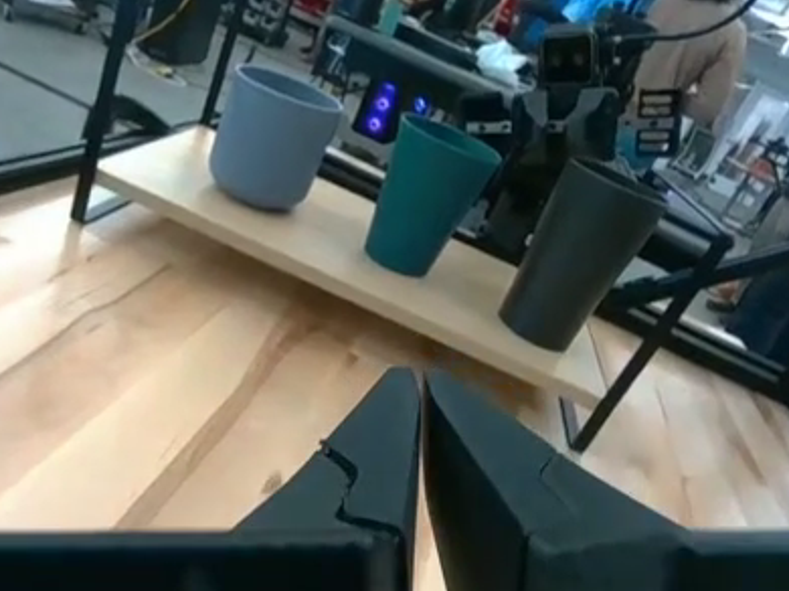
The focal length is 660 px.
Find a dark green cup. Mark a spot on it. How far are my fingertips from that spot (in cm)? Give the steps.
Where the fingertips would meet: pixel (420, 396), depth: about 11.0 cm
Dark green cup: pixel (442, 162), depth: about 49.4 cm
Forward = object depth - fingertip depth = 49.4 - 11.0 = 38.4 cm
Right of the fingertips: about 5.2 cm
Down from the fingertips: about -10.9 cm
Distance = sqrt(forward^2 + right^2 + down^2) = sqrt(38.4^2 + 5.2^2 + (-10.9)^2) = 40.3 cm
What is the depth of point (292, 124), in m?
0.483
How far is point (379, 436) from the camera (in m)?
0.078
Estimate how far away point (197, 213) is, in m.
0.492
